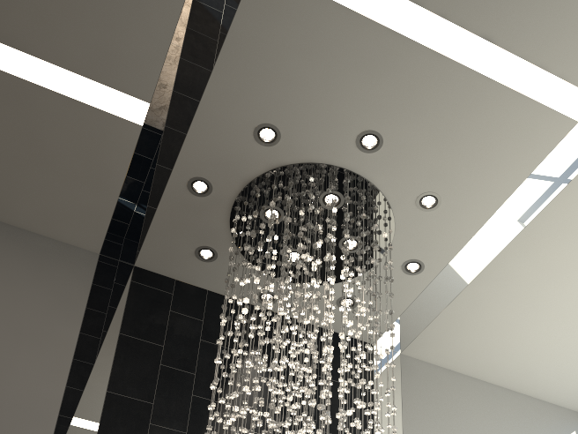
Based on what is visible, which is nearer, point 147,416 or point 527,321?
point 147,416

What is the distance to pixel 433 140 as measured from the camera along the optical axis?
555cm

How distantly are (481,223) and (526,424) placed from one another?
8.27 ft

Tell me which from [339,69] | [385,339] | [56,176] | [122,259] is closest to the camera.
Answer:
[339,69]

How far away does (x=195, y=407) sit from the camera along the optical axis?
5.91 meters

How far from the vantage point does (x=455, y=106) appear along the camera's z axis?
5361mm

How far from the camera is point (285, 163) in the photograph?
577 cm

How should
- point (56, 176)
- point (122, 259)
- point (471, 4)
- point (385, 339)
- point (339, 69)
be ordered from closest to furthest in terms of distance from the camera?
point (471, 4)
point (339, 69)
point (56, 176)
point (122, 259)
point (385, 339)

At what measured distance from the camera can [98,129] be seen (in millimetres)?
5669

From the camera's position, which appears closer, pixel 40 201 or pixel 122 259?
pixel 40 201

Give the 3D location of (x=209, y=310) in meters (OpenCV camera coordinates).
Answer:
(-0.69, 0.79, 6.63)

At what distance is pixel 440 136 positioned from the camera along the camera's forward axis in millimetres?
5529

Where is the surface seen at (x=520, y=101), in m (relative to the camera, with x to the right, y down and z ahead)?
(1.52, -0.73, 5.30)

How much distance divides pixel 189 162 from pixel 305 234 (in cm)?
107

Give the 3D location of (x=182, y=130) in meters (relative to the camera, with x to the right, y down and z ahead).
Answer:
(-0.74, -0.57, 5.63)

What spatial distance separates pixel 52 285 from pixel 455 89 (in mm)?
3361

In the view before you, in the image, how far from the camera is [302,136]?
5.60 meters

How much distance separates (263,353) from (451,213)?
1.97 metres

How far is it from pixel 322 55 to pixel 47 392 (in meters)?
3.01

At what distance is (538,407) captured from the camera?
7.58m

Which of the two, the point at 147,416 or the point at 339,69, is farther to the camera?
the point at 147,416

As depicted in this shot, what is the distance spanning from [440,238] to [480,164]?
0.76m

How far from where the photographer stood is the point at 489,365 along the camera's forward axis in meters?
7.31
